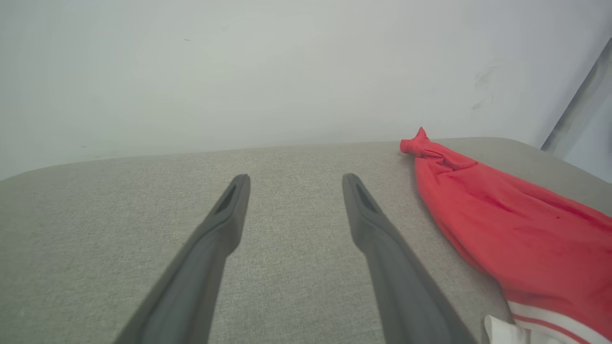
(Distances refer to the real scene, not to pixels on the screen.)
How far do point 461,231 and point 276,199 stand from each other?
210 millimetres

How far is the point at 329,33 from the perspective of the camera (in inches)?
21.03

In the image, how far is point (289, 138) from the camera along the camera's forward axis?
64.6 centimetres

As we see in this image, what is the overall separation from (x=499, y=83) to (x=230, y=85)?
0.84m

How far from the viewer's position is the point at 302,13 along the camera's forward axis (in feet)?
1.64

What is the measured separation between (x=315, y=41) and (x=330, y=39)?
36mm

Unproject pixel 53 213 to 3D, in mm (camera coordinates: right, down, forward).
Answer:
(-291, 58, 257)

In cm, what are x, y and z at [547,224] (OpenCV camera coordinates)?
(29.0, 7.1, 26.1)

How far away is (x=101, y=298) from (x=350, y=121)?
0.62 meters

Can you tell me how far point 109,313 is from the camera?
0.565ft

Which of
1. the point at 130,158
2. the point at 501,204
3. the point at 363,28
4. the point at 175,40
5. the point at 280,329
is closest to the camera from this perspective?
the point at 280,329

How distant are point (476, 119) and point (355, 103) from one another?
482 mm

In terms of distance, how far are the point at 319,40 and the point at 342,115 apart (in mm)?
203

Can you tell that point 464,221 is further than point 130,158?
No

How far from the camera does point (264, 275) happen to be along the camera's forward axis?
8.21 inches

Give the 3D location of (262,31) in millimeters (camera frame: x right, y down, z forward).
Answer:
(-89, -288, 498)

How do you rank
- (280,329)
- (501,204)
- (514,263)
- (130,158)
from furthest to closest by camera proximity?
(130,158) → (501,204) → (514,263) → (280,329)

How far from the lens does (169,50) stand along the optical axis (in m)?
0.47

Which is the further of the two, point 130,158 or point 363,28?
point 363,28

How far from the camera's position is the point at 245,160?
0.39 metres

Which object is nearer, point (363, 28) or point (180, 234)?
point (180, 234)

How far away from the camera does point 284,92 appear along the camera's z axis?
57.8 centimetres

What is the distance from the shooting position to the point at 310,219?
269 millimetres
